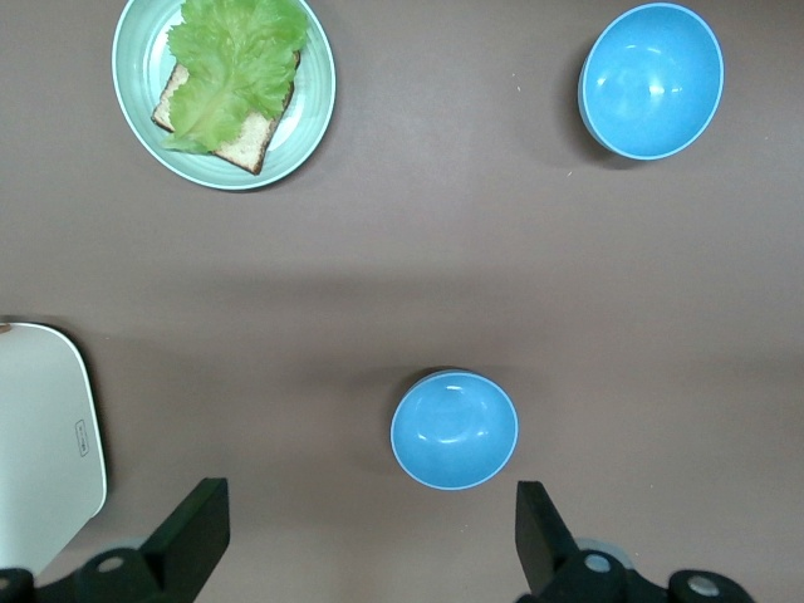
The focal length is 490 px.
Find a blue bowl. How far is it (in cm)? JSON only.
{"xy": [651, 76], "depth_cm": 48.7}
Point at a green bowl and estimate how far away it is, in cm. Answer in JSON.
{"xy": [143, 62], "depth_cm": 45.9}
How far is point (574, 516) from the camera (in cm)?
60.5
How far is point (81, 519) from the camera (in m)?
0.498
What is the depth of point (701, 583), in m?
0.095
